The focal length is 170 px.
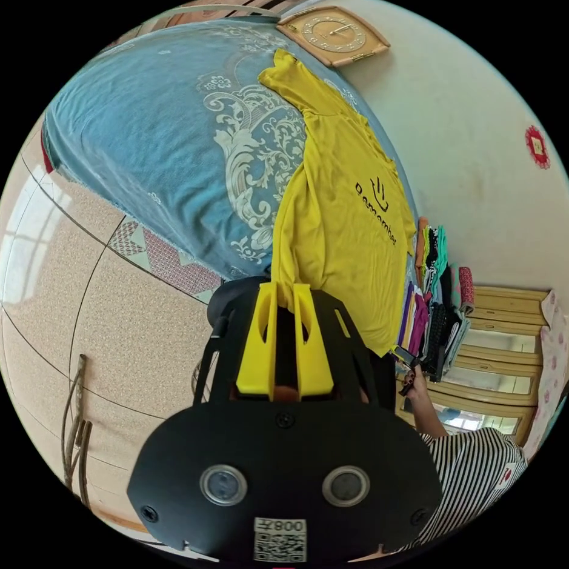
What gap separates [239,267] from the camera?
0.43 m

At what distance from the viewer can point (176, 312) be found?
30.95 inches

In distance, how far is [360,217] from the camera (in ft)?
1.60

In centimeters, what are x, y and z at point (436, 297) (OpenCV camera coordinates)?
(155.5, 12.2, 132.0)

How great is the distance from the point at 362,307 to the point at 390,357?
459mm

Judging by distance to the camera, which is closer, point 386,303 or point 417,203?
point 386,303

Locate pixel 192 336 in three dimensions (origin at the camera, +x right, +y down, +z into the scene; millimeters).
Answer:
(-510, 282, 841)

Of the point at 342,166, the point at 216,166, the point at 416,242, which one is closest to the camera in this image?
the point at 216,166

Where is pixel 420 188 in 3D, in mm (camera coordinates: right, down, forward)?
(1151, -825, 1031)

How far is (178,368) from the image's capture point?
0.79 m

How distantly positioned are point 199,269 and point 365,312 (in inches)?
32.09

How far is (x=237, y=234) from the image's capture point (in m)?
0.28

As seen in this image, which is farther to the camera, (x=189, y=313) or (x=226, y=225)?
(x=189, y=313)

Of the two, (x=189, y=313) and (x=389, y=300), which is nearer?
(x=389, y=300)

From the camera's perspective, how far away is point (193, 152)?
0.623 feet

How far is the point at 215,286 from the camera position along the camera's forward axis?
0.91 metres

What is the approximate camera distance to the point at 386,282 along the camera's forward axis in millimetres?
636

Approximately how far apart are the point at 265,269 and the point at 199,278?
64.8 centimetres

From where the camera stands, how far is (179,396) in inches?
30.61

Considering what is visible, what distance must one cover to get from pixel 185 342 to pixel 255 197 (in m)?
0.88

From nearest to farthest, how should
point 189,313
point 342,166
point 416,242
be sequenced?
1. point 342,166
2. point 189,313
3. point 416,242

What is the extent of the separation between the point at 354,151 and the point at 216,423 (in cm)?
75.5

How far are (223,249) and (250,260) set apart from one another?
0.06 m
